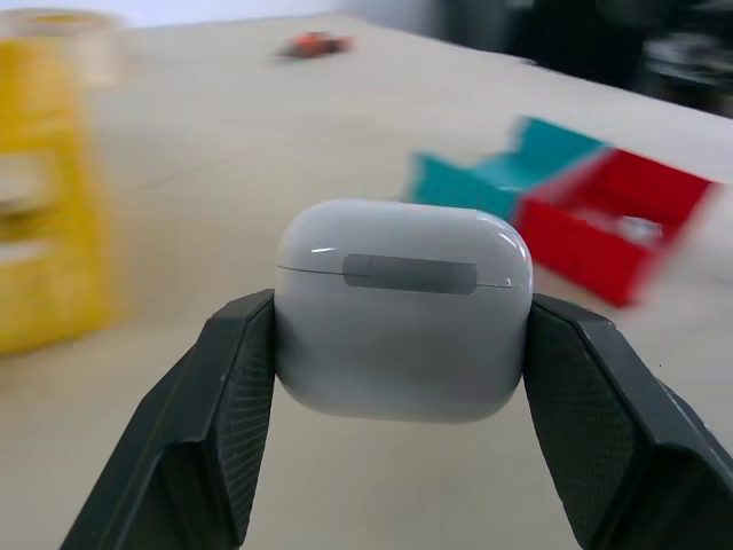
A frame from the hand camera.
which is deeper the white earbud case located at (404,307) or pixel (22,353)
Answer in a sentence.
I'd go with pixel (22,353).
In this picture, how far from the camera is pixel (339,367)? Use cm. Tell me briefly.
Approximately 8.7 centimetres.
From where this photo was taken, how far away is pixel (337,398)? Use cm. Tell me briefly.
8.9 centimetres.
Range to pixel (651,260)? Use cm. Tell me briefly.
22.2 centimetres, roughly.
